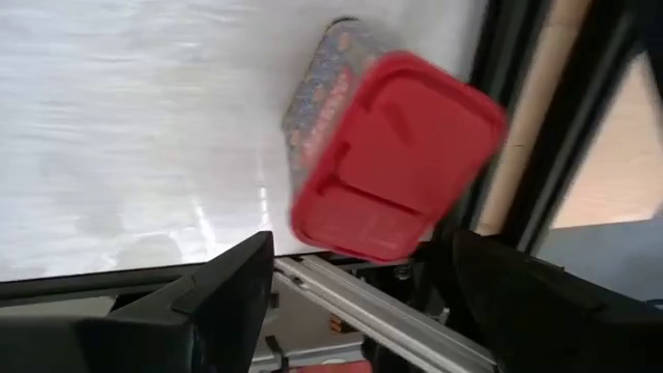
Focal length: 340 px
Pixel (480,350) to pixel (627,203), how far? (in centimetres) Answer in JSON. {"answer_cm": 18.1}
How much greater is the camera distance to pixel (386,285) than to pixel (34,53)? (in centimetres) Answer in JSON. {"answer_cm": 9.9}
Need the closer of pixel (390,285) and pixel (73,242) to the camera. Answer in JSON. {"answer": "pixel (73,242)"}
Is pixel (627,203) or pixel (155,92) the nearer one? Answer in JSON. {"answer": "pixel (155,92)"}
In the actual world, pixel (390,285) is how far from pixel (155,92)? (in centimetres) Answer in JSON. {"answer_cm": 18.2}
What is the depth value of pixel (480,350)? (in centimetres) Answer in JSON. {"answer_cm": 17.1}
Measure how far pixel (73,242) and pixel (34,53) are from each other. (in centimetres) Answer in JSON. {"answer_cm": 10.4}
